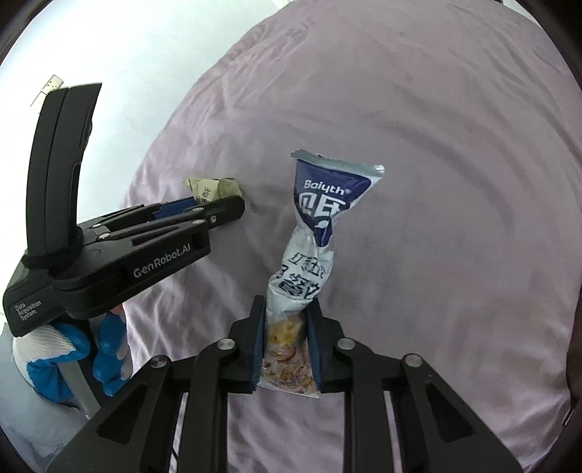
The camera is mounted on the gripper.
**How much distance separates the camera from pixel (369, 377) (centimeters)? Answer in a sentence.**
Pixel (369, 377) has a depth from the camera of 5.4 cm.

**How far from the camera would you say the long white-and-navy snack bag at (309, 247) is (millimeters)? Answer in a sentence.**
The camera is separated from the long white-and-navy snack bag at (309, 247) by 94 mm.

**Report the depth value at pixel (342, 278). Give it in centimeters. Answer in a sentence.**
The estimated depth of pixel (342, 278) from the camera is 13.8 cm.

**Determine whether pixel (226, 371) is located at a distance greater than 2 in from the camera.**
Yes.

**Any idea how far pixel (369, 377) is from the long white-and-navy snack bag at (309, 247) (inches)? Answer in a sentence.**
The Euclidean distance from pixel (369, 377) to the long white-and-navy snack bag at (309, 247) measures 2.2 in.

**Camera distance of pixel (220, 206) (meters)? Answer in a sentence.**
Along the camera's viewing axis, pixel (220, 206) is 0.155 m out.

